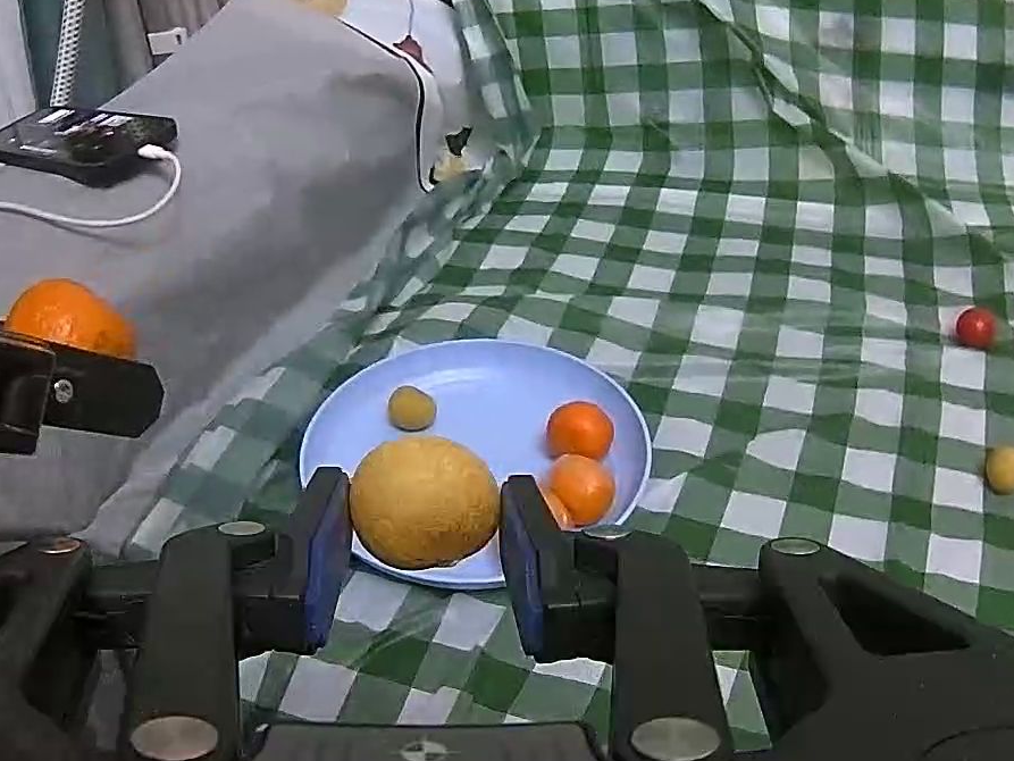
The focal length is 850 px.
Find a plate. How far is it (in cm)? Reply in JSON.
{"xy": [493, 391], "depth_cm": 53.4}
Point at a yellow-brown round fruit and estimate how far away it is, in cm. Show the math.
Pixel: (424, 498)
Endpoints: (424, 435), (424, 567)
Apparent size = 567 - 435 = 132 px
Physical size ≈ 2.1 cm
Depth = focal length · physical size / apparent size = 850 · 2.1 / 132 = 13.5 cm
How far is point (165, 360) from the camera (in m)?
0.516
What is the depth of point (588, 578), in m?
0.096
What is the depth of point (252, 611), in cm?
9.1
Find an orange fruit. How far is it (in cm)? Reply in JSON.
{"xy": [65, 314], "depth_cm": 19.2}
